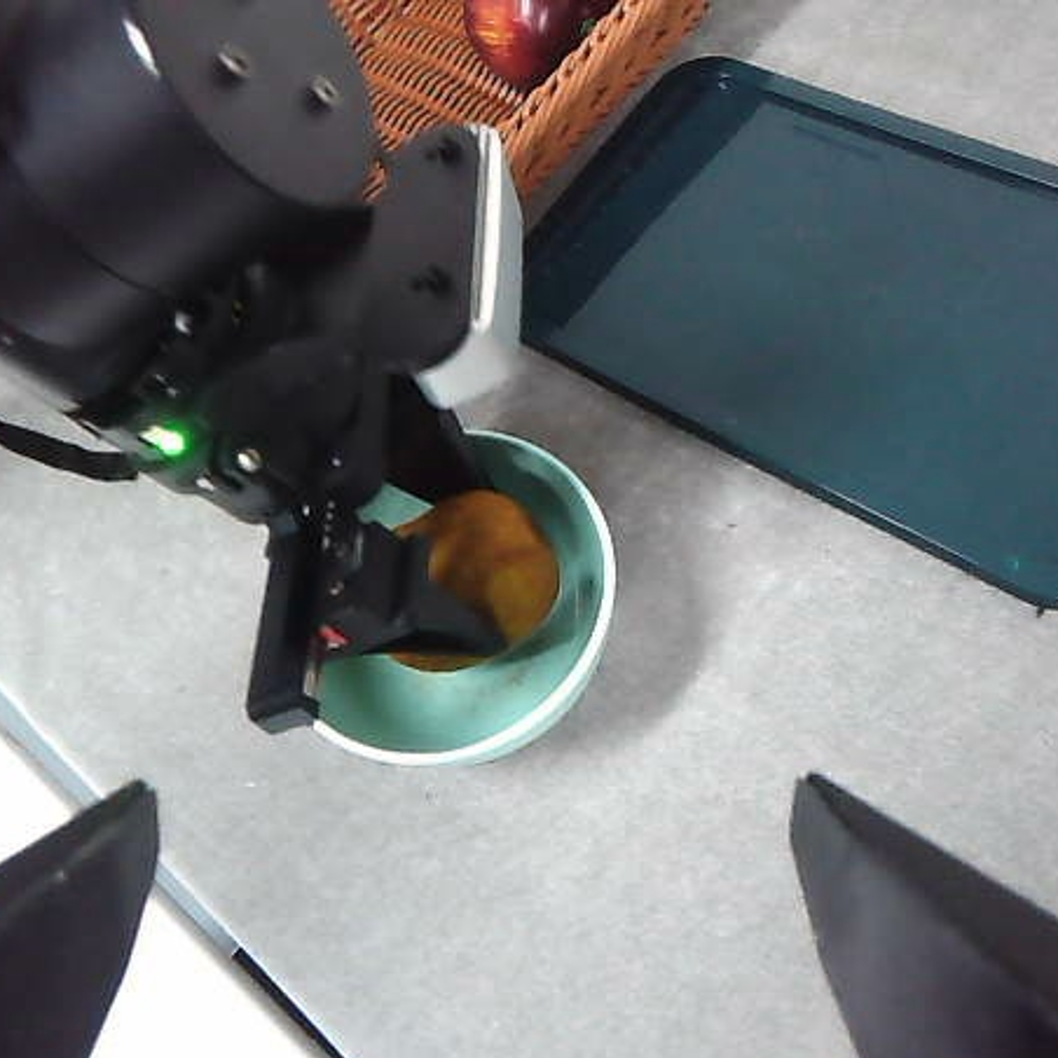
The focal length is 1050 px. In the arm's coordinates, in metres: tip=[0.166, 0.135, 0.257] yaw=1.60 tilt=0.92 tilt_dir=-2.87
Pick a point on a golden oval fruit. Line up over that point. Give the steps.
Golden oval fruit: at (478, 569)
Going straight down, the gripper lands at: (708, 1022)
Gap right in the image ~ -0.050 m
Gap up in the image ~ 0.126 m
Image right, in the arm's axes = (cos(yaw), sin(yaw)) = (cos(1.60), sin(1.60)) = (-0.029, 1.000)
Image up, in the arm's axes = (-sin(yaw), cos(yaw)) = (-1.000, -0.029)
Move = gap right * image right + gap up * image up = -0.050 * (-0.029, 1.000) + 0.126 * (-1.000, -0.029) = (-0.125, -0.054) m
New position = tip + move = (0.166, 0.135) + (-0.125, -0.054) = (0.041, 0.081) m
Length of the move = sqrt((-0.125)**2 + (-0.054)**2) = 0.136 m
Already lined up (within 0.02 m)? 0.136 >= 0.02, so no
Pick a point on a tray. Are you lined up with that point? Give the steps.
Tray: at (832, 307)
Going straight down, the gripper lands at: (708, 1022)
Gap right in the image ~ 0.074 m
Gap up in the image ~ 0.250 m
Image right, in the arm's axes = (cos(yaw), sin(yaw)) = (cos(1.60), sin(1.60)) = (-0.029, 1.000)
Image up, in the arm's axes = (-sin(yaw), cos(yaw)) = (-1.000, -0.029)
Move = gap right * image right + gap up * image up = 0.074 * (-0.029, 1.000) + 0.250 * (-1.000, -0.029) = (-0.252, 0.067) m
New position = tip + move = (0.166, 0.135) + (-0.252, 0.067) = (-0.086, 0.202) m
Length of the move = sqrt((-0.252)**2 + 0.067**2) = 0.261 m
Lined up (within 0.02 m)? 0.261 >= 0.02, so no
